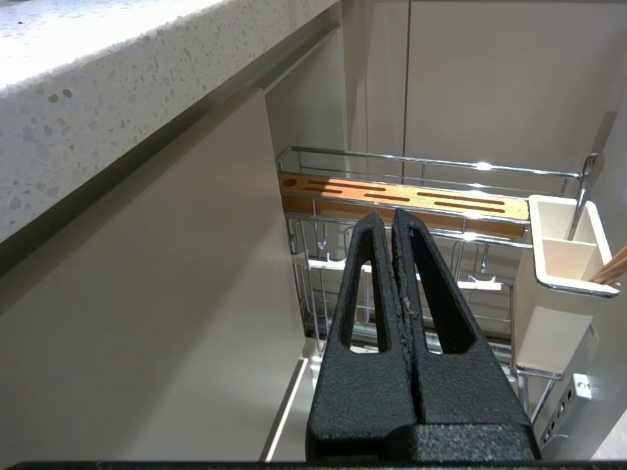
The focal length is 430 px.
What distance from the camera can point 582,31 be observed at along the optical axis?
0.566 metres

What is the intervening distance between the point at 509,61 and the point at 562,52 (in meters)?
0.072

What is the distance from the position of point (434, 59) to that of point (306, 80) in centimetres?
20.4

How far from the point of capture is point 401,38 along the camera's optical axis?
25.98 inches

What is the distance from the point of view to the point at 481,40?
61.9 centimetres

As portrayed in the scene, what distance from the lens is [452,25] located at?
62.0 centimetres

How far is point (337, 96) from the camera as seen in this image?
0.685m

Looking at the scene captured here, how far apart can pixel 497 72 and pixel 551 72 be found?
3.10 inches

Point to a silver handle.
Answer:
(586, 185)

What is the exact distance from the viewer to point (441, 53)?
651 millimetres

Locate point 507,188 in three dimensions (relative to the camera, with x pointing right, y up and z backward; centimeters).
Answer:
(34.5, 8.4, -73.1)

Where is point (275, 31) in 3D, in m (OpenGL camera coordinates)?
(-0.029, 0.163, -0.344)

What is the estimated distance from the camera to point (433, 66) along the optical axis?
0.667 metres

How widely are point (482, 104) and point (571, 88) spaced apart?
0.131m

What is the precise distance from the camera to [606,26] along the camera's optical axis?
55.2cm
